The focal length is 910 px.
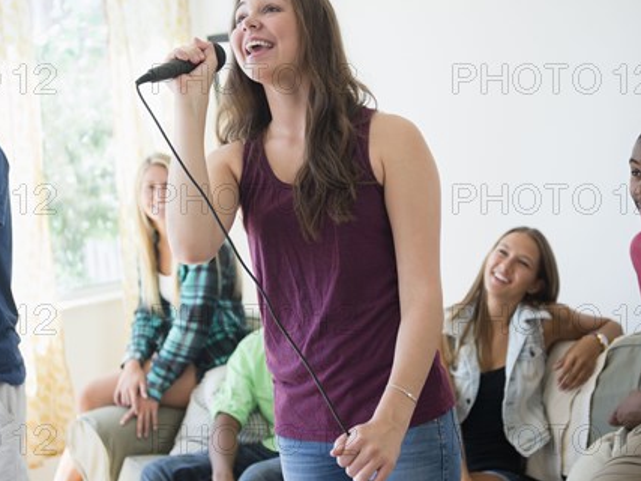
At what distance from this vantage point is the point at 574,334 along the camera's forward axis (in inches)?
106

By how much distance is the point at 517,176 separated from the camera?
10.2ft

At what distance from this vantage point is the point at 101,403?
3174mm

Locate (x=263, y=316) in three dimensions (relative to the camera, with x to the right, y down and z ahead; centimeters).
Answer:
(-9, 12, 146)

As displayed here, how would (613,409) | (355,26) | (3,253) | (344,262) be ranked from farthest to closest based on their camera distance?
(355,26), (613,409), (3,253), (344,262)

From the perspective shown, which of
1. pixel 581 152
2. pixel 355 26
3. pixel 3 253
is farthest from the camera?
pixel 355 26

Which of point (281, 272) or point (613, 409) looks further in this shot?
point (613, 409)

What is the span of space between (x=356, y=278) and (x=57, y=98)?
2900mm

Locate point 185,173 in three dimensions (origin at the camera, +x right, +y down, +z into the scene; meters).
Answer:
(-0.21, -0.10, 1.40)

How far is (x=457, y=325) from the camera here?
272 centimetres

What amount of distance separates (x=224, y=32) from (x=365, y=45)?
2.84 ft

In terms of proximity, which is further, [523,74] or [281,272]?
[523,74]

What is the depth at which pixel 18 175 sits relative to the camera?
3.57 m

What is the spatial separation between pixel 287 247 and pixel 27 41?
2.57 metres

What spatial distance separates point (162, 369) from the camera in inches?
121

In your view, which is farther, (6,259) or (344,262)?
(6,259)

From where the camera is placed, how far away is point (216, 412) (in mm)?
2828

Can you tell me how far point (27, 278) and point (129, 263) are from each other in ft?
1.80

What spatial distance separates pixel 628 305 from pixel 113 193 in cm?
235

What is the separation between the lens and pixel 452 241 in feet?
10.9

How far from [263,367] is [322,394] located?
151cm

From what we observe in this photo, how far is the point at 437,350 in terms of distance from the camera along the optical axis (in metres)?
1.40

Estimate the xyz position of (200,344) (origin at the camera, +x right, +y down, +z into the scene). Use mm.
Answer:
(-407, 354, 3089)
